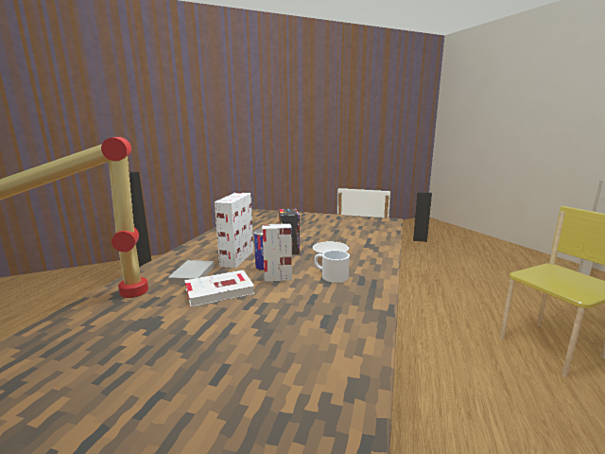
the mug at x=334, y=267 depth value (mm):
1059
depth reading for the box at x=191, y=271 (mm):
1103
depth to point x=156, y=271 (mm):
1161
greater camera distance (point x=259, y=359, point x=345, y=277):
point x=345, y=277
